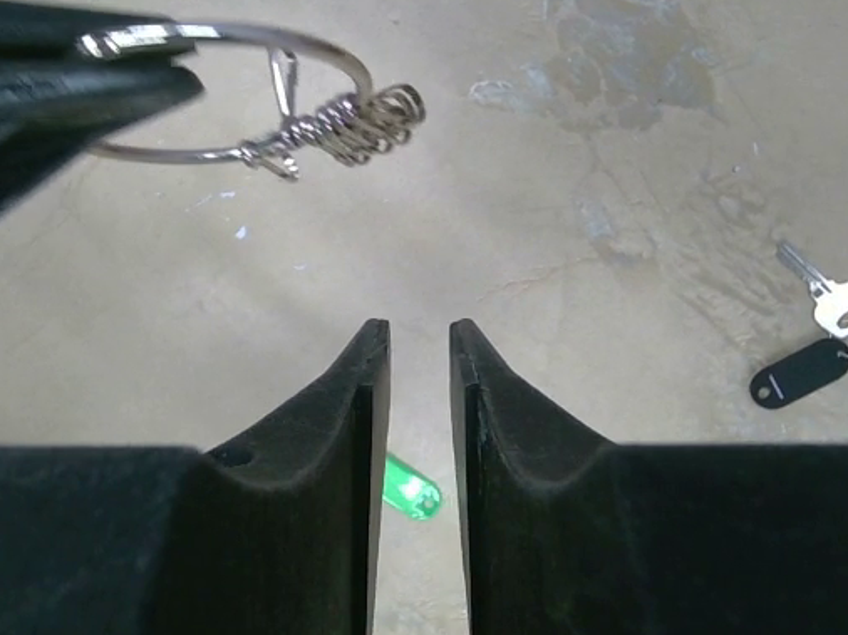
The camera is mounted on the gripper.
Question: Stitching this image onto the right end of a panorama, would the small silver key seen at x=842, y=304 sit nearer the stitch line than the far edge?
a. yes
b. no
Answer: b. no

Question: False or true: from the camera, it is false that the green key seen at x=409, y=491 is right of the small silver key seen at x=842, y=304?
a. true
b. false
Answer: a. true

Question: In Hebrew reading order, which of the green key seen at x=409, y=491 or the black-headed key seen at x=816, y=366 would be read last?
a. the green key
b. the black-headed key
Answer: a. the green key

Question: Which side of centre would the black-headed key seen at x=816, y=366 appear on in a copy of this photo wrongly mirrored left-to-right twice, left or right?
a. left
b. right
Answer: b. right

